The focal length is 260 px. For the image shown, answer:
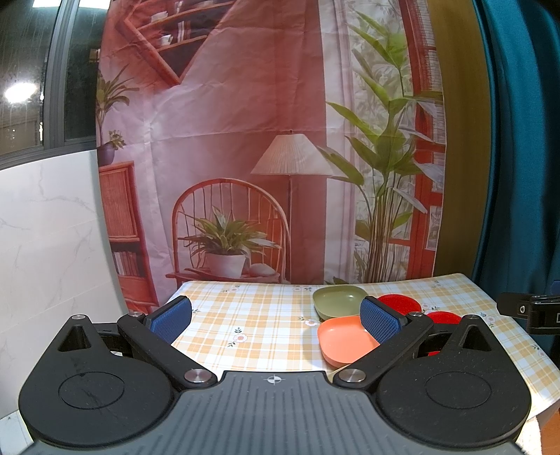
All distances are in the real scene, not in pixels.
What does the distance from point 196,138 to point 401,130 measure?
58.9 cm

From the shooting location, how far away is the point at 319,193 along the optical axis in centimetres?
72.2

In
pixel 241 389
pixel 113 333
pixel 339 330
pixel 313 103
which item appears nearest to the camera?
pixel 241 389

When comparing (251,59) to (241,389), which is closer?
(241,389)

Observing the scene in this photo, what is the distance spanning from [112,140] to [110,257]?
52.6 centimetres

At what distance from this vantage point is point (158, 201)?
2.620 feet

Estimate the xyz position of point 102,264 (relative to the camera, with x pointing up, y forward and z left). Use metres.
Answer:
(-0.132, 0.972, 0.746)

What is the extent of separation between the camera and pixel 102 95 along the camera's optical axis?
70.5 cm

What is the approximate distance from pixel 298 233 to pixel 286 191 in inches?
5.07

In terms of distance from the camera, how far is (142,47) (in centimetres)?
63.5

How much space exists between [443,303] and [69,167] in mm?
1344

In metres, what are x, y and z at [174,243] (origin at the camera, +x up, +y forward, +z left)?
(-0.033, 0.846, 0.330)

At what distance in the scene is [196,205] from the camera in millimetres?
787

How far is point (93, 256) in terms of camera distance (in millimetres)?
931

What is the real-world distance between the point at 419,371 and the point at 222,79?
0.791 m

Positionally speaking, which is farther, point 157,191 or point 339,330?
point 157,191

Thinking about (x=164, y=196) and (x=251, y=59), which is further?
(x=164, y=196)

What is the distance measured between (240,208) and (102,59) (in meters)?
0.808

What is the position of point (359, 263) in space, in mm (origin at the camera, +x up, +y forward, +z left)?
(-89, 768, -269)

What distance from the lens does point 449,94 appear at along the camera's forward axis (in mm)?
552

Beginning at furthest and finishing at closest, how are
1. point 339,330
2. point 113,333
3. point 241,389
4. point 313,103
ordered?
point 313,103 > point 339,330 > point 113,333 > point 241,389

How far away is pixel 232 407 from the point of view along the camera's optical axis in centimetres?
4.8

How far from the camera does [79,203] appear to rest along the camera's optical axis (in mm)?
847
